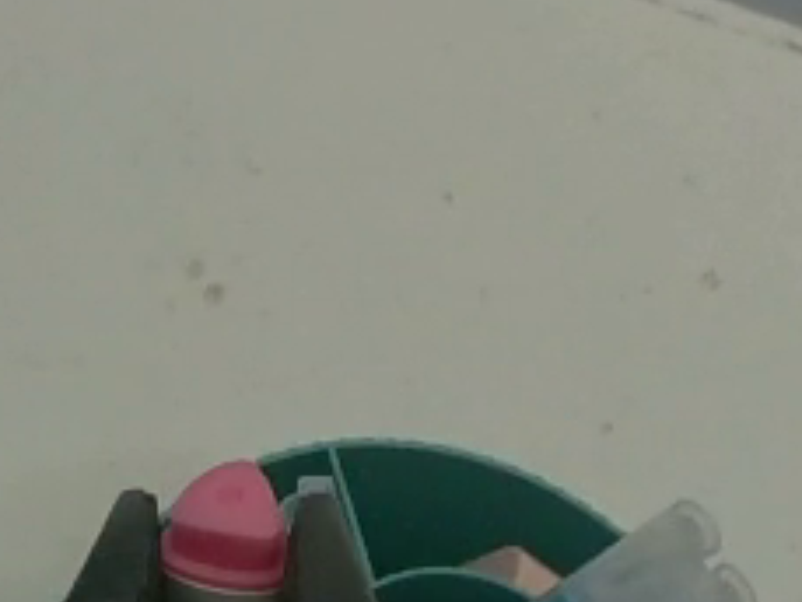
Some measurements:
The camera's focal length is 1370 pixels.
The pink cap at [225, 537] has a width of 1 cm.
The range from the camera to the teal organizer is 31 cm.
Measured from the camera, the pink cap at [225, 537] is 13 cm away.
